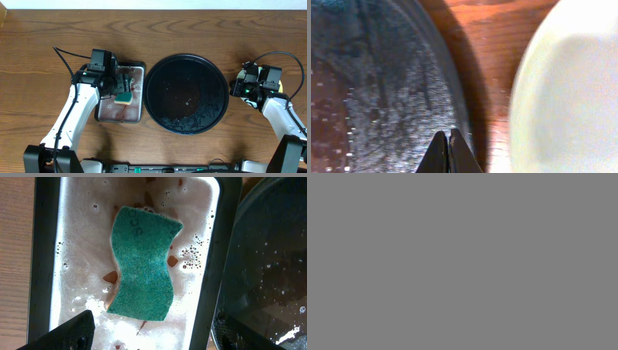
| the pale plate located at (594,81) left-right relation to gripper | Right |
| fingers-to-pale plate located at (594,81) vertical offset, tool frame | Up: 1.0 cm |
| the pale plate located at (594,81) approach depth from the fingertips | 4.1 cm |
